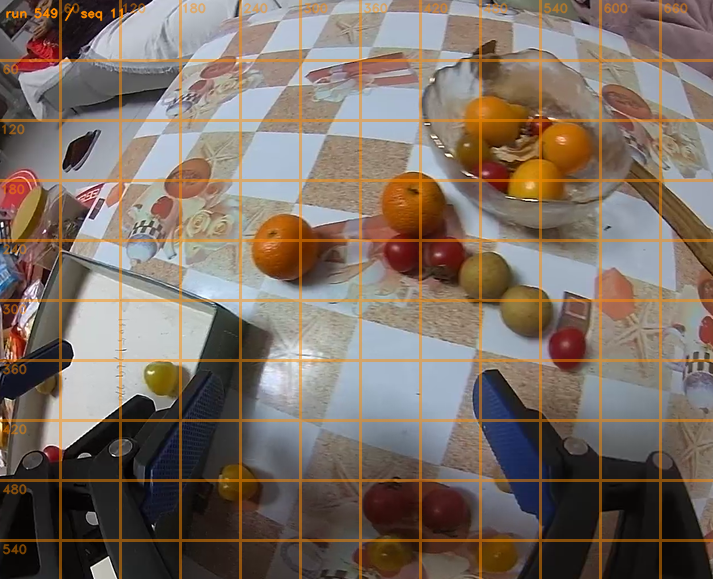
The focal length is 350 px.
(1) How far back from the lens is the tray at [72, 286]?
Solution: 25.5 centimetres
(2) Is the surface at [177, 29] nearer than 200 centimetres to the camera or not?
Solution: yes
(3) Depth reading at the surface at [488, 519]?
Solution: 14.3 centimetres
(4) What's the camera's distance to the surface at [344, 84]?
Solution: 26.6 centimetres
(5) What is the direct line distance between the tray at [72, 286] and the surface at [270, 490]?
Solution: 26.8 centimetres
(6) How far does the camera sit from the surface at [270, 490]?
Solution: 17.0 centimetres
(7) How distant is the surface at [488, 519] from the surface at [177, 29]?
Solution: 129.0 centimetres
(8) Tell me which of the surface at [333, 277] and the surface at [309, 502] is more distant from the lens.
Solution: the surface at [333, 277]
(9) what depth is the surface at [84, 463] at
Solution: 6.6 centimetres
